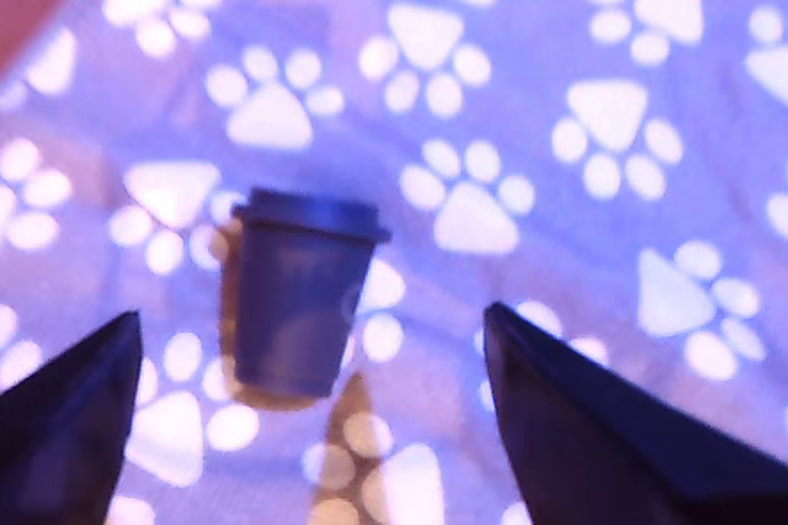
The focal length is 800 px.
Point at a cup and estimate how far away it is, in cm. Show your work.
Position in the image: (305, 244)
Endpoints: (287, 394), (315, 198)
Size in the image = sqrt((315 - 287)^2 + (394 - 198)^2) = 198 px
Physical size: about 4.0 cm
Depth = focal length * physical size / size in the image = 800 * 4.0 / 198 = 16.2 cm
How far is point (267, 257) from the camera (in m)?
0.166
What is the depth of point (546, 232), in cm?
19.3
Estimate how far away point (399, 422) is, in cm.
17.9
